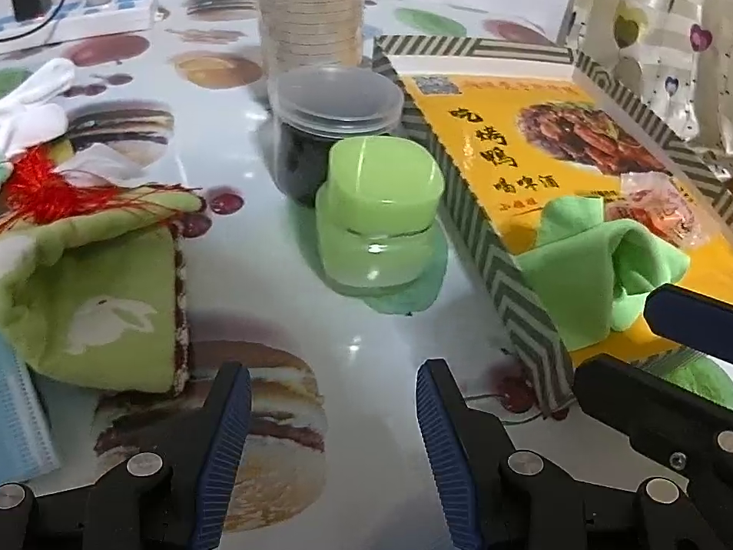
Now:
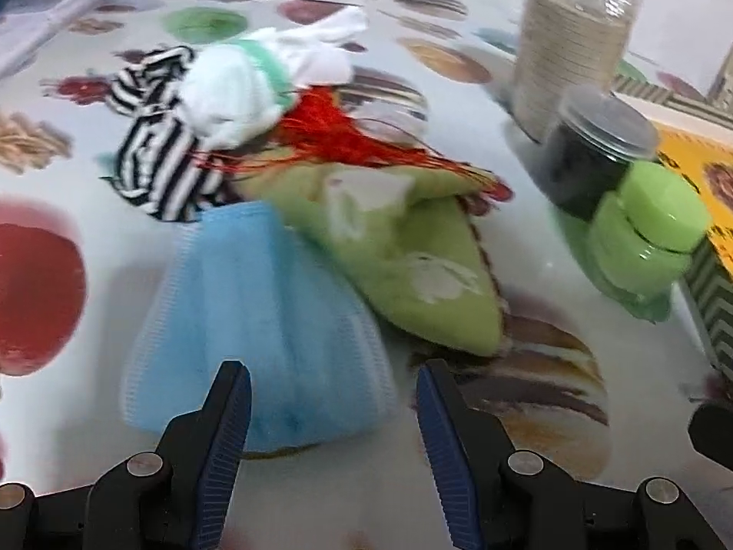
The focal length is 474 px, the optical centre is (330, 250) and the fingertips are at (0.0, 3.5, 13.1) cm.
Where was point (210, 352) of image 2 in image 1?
out of view
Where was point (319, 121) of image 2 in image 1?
[32, 182]
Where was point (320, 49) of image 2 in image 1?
[24, 113]
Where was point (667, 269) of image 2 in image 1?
[406, 254]
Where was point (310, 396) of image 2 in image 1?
out of view
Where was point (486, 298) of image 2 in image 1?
[159, 333]
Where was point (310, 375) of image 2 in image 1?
out of view
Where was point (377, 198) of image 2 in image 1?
[3, 267]
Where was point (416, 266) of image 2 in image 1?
[86, 313]
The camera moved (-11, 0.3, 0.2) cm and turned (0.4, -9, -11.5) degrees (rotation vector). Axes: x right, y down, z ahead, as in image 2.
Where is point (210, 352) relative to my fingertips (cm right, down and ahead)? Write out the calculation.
Match in image 1: out of view, so can't triangulate
Estimated depth: about 13.6 cm
Right of the camera: about -3.6 cm
Down from the camera: about 3.0 cm
Offset = (right, down, depth) - fingertips = (-3.6, 3.0, 13.6) - (0.0, 3.5, 13.1) = (-3.6, -0.5, 0.5) cm
Between the fingers? maybe
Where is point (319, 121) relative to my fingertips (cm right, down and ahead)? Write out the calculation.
Match in image 1: (32, 182)
Lens distortion: too large to triangulate
Estimated depth: about 23.8 cm
Right of the camera = (x - centre x) * depth / focal length = (319 - 330) * 23.8 / 474 = -0.6 cm
Down from the camera = (y - centre y) * depth / focal length = (121 - 250) * 23.8 / 474 = -6.5 cm
Offset = (right, down, depth) - fingertips = (-0.6, -6.5, 23.8) - (0.0, 3.5, 13.1) = (-0.6, -10.0, 10.7) cm
Between the fingers? no
